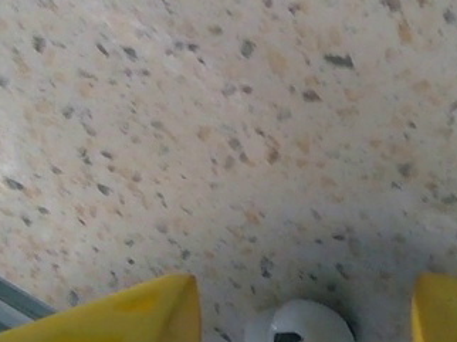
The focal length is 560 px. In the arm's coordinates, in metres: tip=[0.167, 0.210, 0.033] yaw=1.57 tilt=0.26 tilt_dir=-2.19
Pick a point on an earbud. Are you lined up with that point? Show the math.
Earbud: at (300, 338)
Where the gripper would land: (330, 227)
Error right in the picture: about -0.005 m
Error up in the picture: about -0.024 m
Picture right, in the arm's axes = (cos(yaw), sin(yaw)) = (cos(1.57), sin(1.57)) = (0.001, 1.000)
Picture up, in the arm's axes = (-sin(yaw), cos(yaw)) = (-1.000, 0.001)
Move = error right * picture right + error up * picture up = -0.005 * (0.001, 1.000) + (-0.024) * (-1.000, 0.001) = (0.024, -0.005) m
Target = tip + move = (0.167, 0.210) + (0.024, -0.005) = (0.191, 0.205) m
Distance to move = sqrt(0.024^2 + (-0.005)^2) = 0.025 m
Lined up (within 0.02 m)? 0.025 >= 0.02, so no
